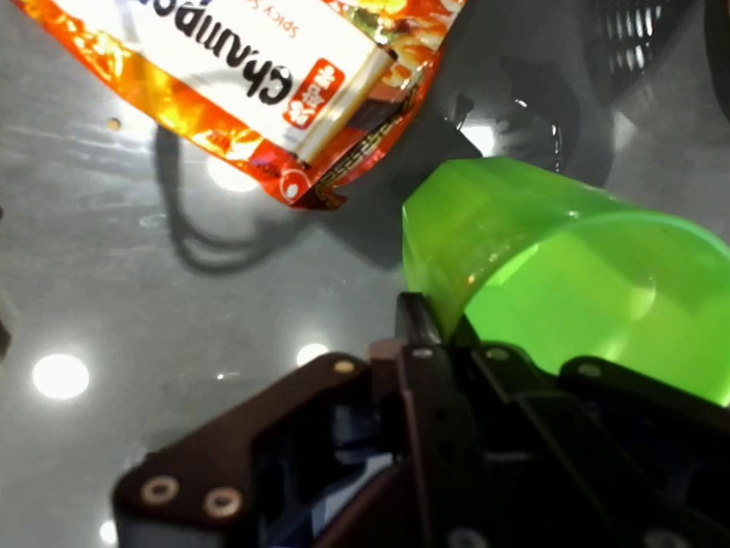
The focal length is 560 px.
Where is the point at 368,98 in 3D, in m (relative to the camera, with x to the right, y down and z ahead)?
(0.001, -0.070, 0.224)

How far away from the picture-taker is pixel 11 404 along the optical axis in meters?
0.294

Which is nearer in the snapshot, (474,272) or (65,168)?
(474,272)

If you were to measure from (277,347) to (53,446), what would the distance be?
143 mm

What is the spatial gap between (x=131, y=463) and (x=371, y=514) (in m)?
0.284

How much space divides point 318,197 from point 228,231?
0.174 feet

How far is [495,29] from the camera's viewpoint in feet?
0.827

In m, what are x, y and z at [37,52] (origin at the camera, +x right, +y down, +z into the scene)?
(-0.137, -0.092, 0.226)

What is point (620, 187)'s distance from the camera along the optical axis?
0.296 metres

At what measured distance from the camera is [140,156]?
9.86 inches

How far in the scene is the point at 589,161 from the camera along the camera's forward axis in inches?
11.27

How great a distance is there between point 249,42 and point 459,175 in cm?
9.2

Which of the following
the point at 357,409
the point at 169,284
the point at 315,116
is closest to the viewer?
the point at 357,409

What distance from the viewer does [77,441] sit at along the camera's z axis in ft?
1.016

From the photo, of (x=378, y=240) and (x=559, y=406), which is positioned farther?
(x=378, y=240)

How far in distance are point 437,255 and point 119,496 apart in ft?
0.358

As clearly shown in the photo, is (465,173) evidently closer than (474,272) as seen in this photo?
No

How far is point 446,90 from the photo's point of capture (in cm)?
26.0

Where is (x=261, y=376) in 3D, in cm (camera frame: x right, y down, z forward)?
(-5.8, 5.7, 31.0)

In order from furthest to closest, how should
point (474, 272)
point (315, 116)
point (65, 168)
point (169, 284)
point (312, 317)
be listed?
1. point (312, 317)
2. point (169, 284)
3. point (65, 168)
4. point (315, 116)
5. point (474, 272)

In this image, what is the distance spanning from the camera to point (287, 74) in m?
0.215

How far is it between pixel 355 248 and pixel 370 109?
82mm

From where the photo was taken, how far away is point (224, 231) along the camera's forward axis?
0.272m
